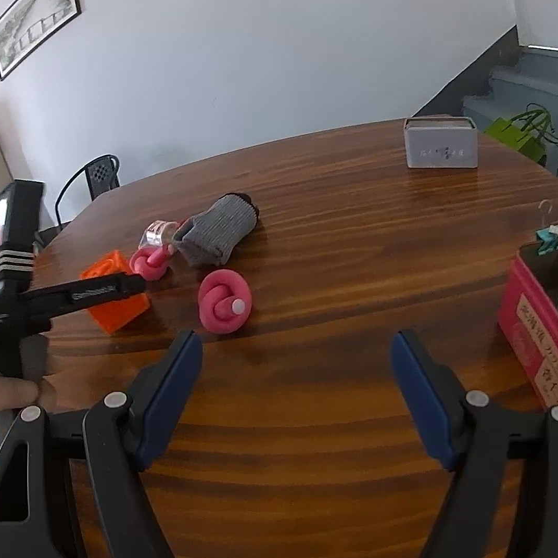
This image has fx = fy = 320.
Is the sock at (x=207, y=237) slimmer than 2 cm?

No

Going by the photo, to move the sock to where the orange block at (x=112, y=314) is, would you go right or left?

Left

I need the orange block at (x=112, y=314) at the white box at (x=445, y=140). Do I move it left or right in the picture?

Right

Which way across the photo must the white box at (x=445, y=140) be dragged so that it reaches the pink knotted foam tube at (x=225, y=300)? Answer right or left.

Left

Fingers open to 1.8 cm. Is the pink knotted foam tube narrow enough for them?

No

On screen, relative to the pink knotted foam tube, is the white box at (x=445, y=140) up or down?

Up

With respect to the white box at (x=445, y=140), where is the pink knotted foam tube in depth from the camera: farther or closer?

Closer

